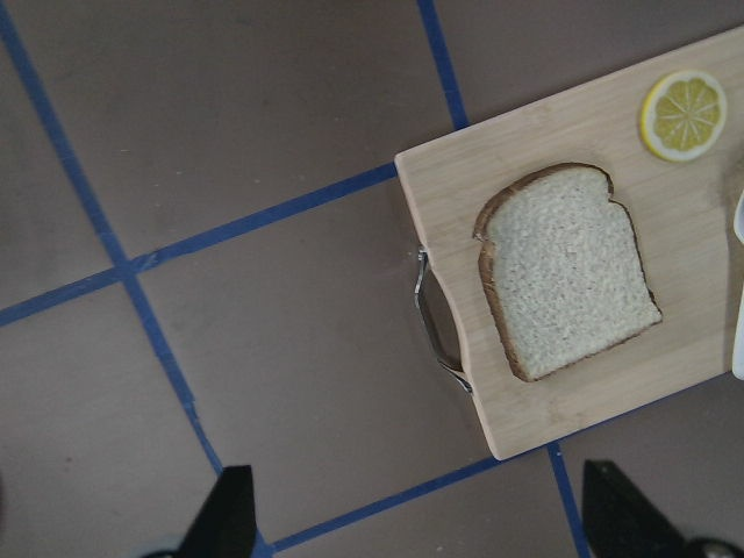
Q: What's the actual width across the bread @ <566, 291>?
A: I'd estimate 4.1 in.
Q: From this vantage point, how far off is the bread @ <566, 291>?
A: About 14.2 in from the camera.
